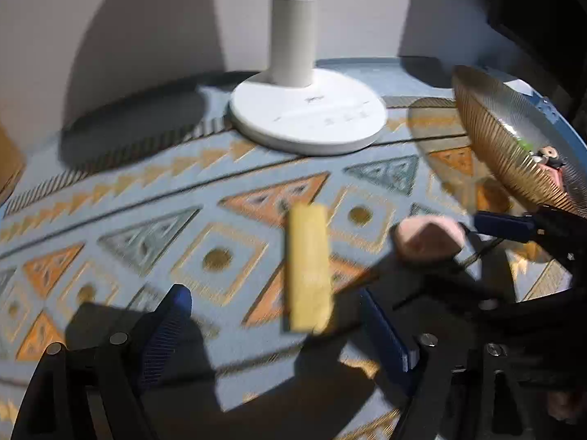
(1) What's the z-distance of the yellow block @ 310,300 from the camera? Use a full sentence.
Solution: The yellow block @ 310,300 appears at a camera distance of 12.2 centimetres.
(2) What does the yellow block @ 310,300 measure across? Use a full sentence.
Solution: The real-world width of the yellow block @ 310,300 is close to 2.4 centimetres.
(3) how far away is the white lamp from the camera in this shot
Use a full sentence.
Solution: Seen from the camera, the white lamp lies at a depth of 21.2 centimetres.
